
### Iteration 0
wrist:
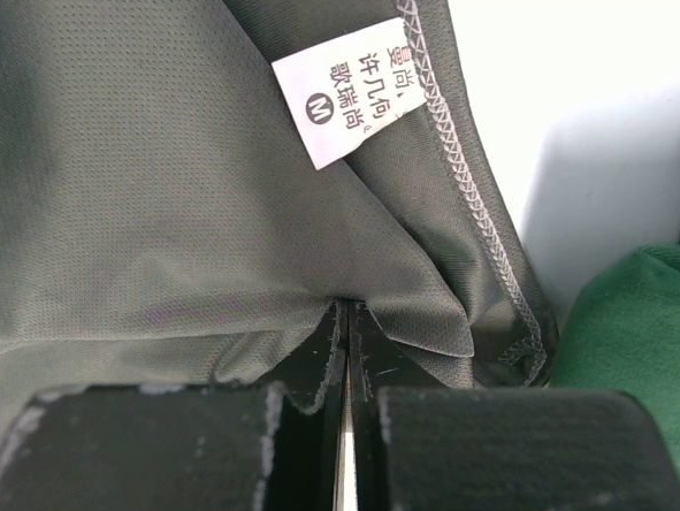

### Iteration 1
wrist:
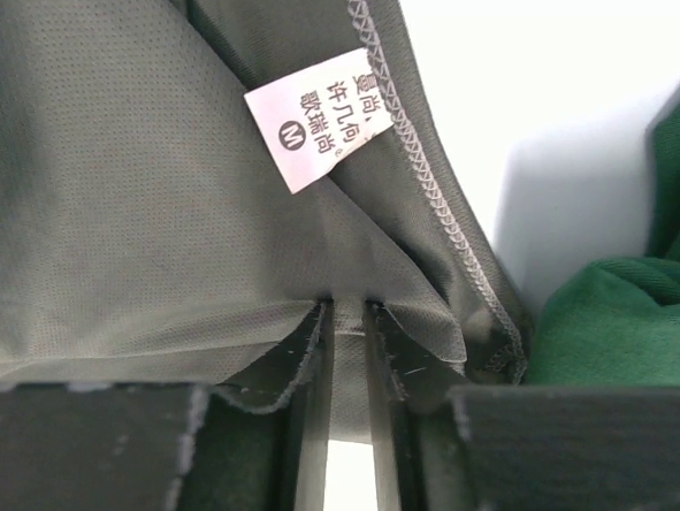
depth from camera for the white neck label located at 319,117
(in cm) Maybe 10.6 cm.
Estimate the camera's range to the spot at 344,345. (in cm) Somewhere near 15.2 cm.
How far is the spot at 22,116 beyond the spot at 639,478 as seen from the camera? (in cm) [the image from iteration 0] The spot at 22,116 is 8.3 cm farther back.
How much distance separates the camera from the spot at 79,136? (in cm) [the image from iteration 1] It's about 11.4 cm away.
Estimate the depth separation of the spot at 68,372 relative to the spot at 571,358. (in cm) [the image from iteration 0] 5.9 cm behind.
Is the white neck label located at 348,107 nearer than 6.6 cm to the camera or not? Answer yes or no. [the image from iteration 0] No.
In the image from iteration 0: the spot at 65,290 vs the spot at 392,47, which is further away The spot at 65,290 sits farther back.
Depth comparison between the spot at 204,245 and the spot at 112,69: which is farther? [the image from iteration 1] The spot at 204,245 is the more distant one.
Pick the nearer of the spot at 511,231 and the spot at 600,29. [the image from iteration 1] The spot at 600,29 is closest.
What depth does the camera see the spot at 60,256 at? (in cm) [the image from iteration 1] Depth: 13.6 cm.
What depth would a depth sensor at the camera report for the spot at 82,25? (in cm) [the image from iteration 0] It's 10.0 cm away.
